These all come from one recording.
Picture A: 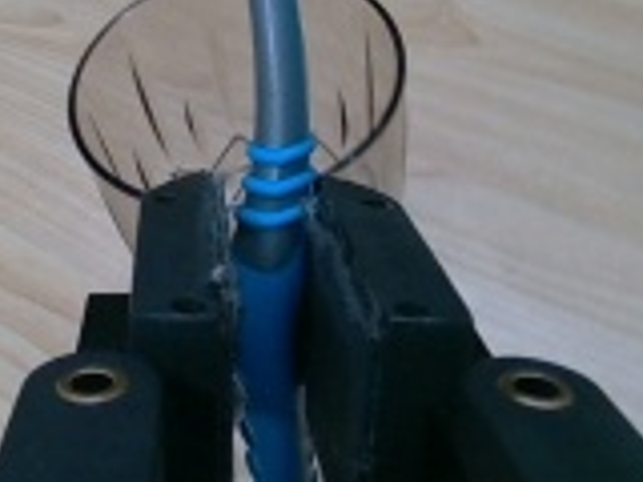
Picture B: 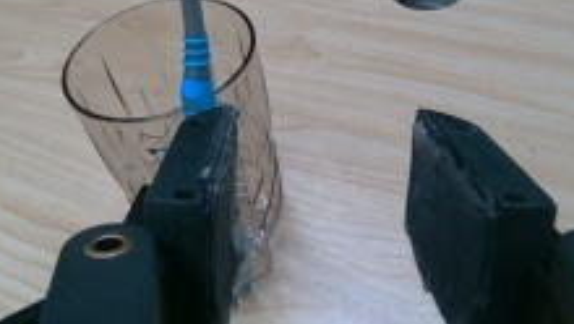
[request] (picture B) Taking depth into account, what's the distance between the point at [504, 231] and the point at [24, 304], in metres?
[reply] 0.256
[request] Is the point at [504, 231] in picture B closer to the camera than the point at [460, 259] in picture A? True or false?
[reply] true
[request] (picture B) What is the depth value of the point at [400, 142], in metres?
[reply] 0.306
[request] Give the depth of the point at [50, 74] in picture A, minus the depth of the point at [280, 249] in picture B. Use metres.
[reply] 0.078
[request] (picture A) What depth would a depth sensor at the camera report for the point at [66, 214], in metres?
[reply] 0.306
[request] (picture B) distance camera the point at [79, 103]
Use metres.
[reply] 0.220
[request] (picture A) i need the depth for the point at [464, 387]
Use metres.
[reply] 0.076
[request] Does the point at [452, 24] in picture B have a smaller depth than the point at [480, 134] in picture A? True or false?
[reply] false
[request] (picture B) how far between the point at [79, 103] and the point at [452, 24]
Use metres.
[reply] 0.248
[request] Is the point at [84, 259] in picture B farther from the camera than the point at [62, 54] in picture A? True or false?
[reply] false
